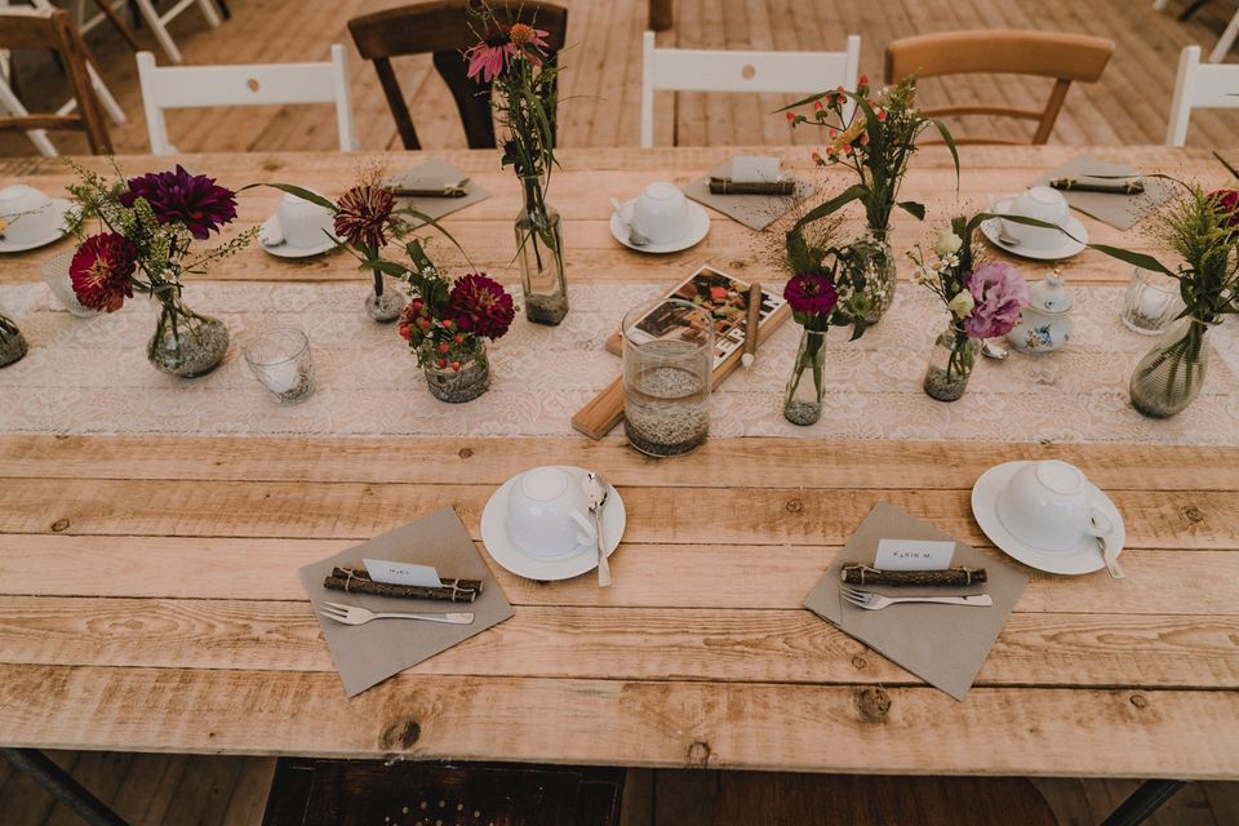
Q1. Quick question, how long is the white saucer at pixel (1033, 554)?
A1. approximately 15.5 centimetres

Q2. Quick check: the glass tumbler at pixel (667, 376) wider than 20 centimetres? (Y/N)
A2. N

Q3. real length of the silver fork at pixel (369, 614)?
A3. approximately 14.7 centimetres

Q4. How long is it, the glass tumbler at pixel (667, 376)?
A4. approximately 16.6 centimetres

